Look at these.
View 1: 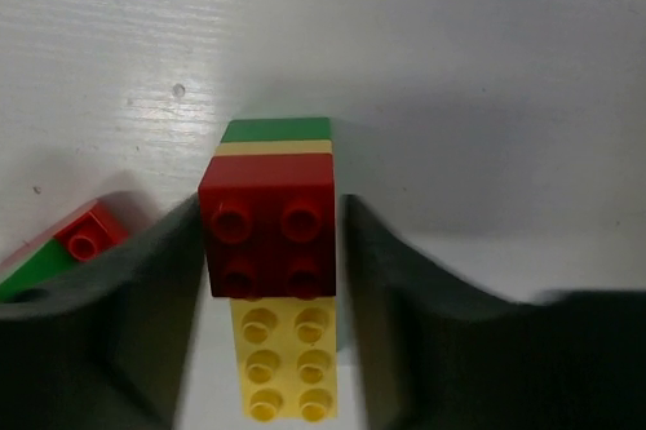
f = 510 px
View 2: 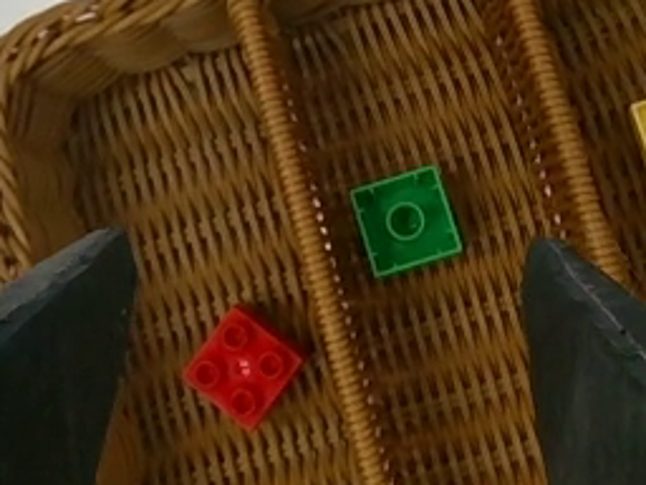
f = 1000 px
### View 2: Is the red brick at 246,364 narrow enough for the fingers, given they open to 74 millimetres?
Yep.

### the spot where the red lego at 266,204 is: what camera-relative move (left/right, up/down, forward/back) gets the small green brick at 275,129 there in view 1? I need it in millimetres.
Left 1 millimetre / down 18 millimetres / back 29 millimetres.

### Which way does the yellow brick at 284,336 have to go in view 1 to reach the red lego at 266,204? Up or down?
Up.

